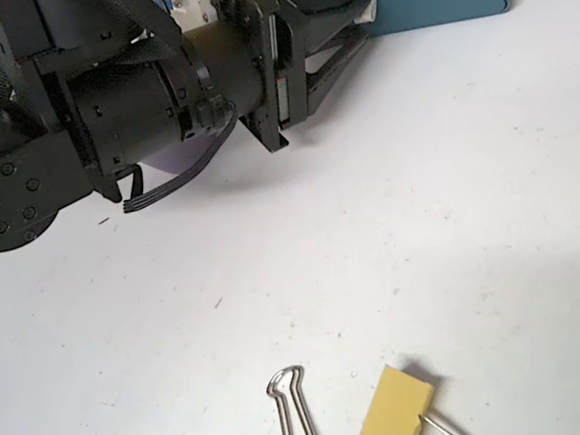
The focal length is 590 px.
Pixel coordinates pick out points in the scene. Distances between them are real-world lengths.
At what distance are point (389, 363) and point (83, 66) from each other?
0.697 feet

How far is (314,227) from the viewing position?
0.394 m

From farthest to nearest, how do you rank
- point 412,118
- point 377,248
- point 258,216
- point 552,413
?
point 258,216, point 412,118, point 377,248, point 552,413

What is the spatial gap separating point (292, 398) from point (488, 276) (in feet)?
0.414

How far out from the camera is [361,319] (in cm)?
33.9

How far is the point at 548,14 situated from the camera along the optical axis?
35.9 cm

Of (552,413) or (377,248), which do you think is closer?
(552,413)

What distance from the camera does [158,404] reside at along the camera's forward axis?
40.3 cm

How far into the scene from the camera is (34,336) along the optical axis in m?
0.531

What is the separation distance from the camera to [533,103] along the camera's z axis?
1.101 ft

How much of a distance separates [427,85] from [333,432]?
0.709 ft

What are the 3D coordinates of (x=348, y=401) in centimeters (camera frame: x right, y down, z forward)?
(3.3, 9.1, 32.0)

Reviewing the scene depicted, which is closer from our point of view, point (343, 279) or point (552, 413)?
point (552, 413)

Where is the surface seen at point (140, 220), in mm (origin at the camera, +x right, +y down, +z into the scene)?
(-125, 1, 522)

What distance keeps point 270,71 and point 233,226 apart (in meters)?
0.131

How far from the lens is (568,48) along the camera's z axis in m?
0.339

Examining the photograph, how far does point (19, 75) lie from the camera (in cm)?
28.7

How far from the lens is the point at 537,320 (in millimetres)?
279

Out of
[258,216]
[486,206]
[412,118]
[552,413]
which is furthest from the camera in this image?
[258,216]

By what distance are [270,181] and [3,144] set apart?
0.200 m

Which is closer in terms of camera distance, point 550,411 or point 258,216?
point 550,411

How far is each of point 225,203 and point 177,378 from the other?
4.98 inches

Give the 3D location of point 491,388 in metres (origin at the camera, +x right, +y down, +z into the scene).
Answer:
(0.097, 0.075, 0.278)
